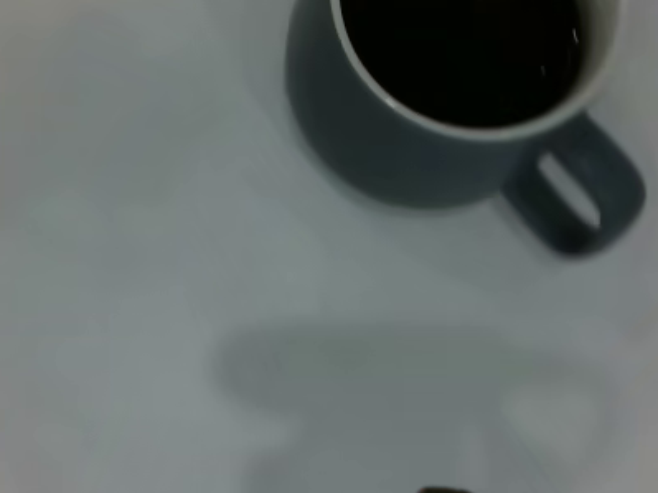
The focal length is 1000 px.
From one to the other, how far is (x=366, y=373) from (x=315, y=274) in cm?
3.9

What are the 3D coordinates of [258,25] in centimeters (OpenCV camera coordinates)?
(-2.6, -7.9, 36.4)

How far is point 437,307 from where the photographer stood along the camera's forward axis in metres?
0.358

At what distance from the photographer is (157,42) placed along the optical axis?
0.358 metres

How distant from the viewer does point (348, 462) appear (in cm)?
34.6

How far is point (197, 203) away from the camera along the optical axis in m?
0.352

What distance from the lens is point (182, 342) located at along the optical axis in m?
0.344

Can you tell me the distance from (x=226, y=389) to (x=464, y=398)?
0.275 ft

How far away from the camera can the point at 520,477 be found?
35.4cm

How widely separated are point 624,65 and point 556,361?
11.3cm

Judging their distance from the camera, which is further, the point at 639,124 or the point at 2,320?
the point at 639,124

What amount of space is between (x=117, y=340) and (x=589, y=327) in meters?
0.167

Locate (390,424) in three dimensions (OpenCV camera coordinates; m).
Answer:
(0.021, 0.062, 0.350)

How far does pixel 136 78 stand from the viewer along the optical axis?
355mm

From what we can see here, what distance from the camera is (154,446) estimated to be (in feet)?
1.105

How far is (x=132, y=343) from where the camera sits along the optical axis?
34.1 cm

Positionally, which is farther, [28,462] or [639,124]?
[639,124]

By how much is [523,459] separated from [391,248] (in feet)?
0.287

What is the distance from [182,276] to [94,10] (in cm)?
10.0

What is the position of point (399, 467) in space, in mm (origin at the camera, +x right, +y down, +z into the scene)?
(25, 77, 348)
